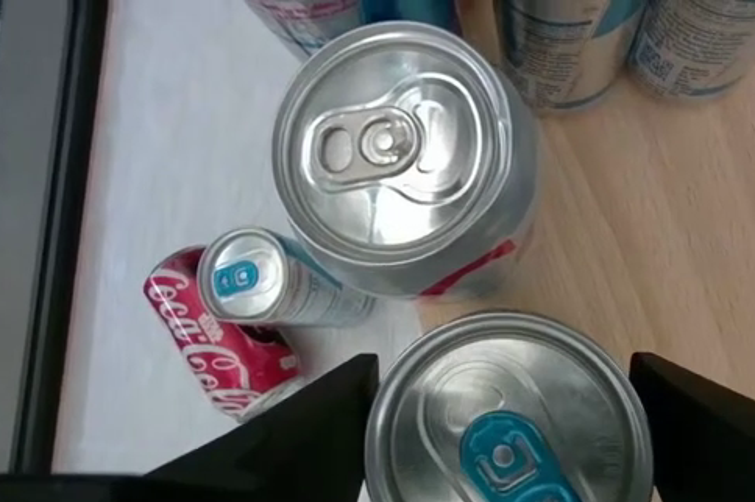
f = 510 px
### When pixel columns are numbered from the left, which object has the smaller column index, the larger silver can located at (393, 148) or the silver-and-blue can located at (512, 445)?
the larger silver can

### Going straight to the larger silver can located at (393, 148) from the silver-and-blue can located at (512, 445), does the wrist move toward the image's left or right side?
left

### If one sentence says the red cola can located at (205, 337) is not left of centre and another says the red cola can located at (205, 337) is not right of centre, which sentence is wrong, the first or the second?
the first

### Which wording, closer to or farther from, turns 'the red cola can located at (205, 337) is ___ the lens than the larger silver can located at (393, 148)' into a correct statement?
farther from

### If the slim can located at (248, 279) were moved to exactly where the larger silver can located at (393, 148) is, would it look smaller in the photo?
no

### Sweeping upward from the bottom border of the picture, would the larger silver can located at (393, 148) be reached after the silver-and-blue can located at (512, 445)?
yes

